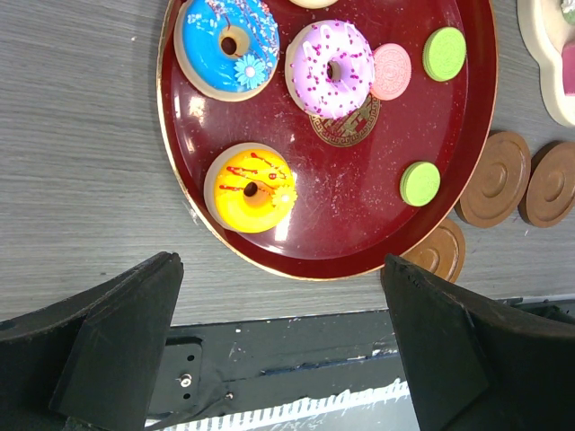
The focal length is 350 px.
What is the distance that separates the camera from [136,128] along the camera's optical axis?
0.794 feet

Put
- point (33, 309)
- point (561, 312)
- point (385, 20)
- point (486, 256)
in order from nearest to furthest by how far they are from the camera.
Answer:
point (33, 309) → point (385, 20) → point (486, 256) → point (561, 312)

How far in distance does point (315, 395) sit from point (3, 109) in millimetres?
374

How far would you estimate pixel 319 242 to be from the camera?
1.068ft

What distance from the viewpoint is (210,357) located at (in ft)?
1.050

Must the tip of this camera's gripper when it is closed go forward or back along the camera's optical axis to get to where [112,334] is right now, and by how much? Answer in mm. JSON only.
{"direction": "back", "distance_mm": 59}

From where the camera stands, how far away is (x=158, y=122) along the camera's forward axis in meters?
0.246

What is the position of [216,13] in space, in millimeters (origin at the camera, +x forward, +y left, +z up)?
(209, 43, 122)

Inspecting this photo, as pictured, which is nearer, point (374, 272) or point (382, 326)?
point (374, 272)

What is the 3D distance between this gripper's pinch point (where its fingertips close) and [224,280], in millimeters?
167

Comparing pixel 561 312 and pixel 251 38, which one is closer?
pixel 251 38

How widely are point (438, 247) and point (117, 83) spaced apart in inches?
13.35

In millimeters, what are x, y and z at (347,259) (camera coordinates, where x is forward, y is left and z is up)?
(338, -56, -41)

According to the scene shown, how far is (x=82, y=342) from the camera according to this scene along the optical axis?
0.253ft

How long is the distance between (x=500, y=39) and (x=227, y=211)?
1.050 ft

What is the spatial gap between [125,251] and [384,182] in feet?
0.765

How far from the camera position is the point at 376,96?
0.300 meters

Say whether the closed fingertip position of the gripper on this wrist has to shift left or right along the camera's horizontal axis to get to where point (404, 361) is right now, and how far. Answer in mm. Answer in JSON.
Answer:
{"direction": "right", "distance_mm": 45}

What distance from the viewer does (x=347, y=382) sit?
15.72 inches

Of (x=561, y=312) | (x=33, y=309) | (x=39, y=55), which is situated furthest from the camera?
(x=561, y=312)

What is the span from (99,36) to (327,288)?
27.6cm

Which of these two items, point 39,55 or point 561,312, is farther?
point 561,312

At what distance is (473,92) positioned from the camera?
13.34 inches

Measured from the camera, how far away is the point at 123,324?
0.097 metres

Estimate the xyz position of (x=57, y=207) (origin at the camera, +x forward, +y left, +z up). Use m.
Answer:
(0.237, 0.157, 0.006)

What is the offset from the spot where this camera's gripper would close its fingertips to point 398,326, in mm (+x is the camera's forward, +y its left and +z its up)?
(-19, -44, -22)

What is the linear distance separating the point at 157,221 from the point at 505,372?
245mm
